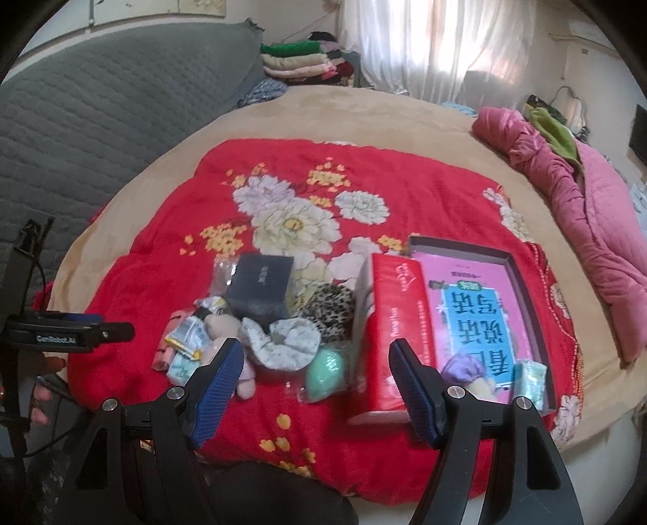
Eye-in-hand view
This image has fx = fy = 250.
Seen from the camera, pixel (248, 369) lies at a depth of 254 millimeters.
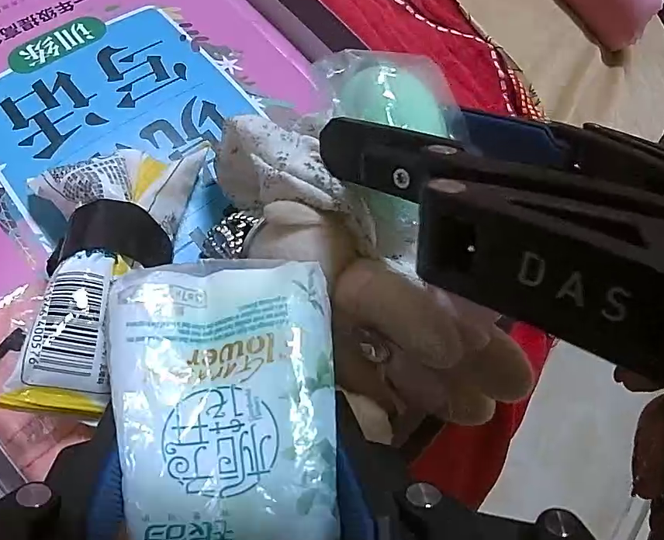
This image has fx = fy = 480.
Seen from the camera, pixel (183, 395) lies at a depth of 94 millimeters.
